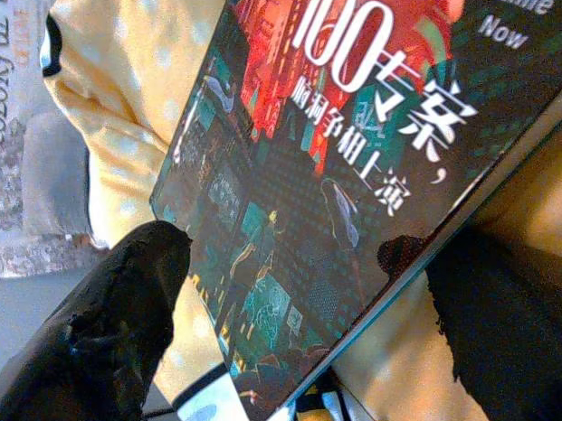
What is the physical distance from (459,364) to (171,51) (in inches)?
7.65

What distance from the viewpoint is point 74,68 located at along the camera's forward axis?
0.208 m

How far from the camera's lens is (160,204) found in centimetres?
23.2

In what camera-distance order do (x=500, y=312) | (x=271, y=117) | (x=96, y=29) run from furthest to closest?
1. (x=96, y=29)
2. (x=271, y=117)
3. (x=500, y=312)

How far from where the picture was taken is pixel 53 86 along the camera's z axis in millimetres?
216

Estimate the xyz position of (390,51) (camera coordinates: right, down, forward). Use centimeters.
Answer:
(2.4, -3.5, 8.1)

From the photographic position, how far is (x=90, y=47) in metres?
0.199

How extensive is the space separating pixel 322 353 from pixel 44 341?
0.067 metres

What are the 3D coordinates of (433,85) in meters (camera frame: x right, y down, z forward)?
(0.030, -0.025, 0.072)

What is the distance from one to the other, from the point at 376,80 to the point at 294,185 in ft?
0.130

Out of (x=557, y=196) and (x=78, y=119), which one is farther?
(x=78, y=119)

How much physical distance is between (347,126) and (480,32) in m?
0.034

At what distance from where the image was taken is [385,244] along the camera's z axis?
8.1 centimetres

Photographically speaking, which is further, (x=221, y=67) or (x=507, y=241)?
(x=221, y=67)

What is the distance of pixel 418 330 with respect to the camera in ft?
0.358

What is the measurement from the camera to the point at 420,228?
0.075 metres

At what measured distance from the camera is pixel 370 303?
85 millimetres

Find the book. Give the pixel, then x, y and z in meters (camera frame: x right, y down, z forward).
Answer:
(335, 175), at (0.014, -0.009, 0.095)
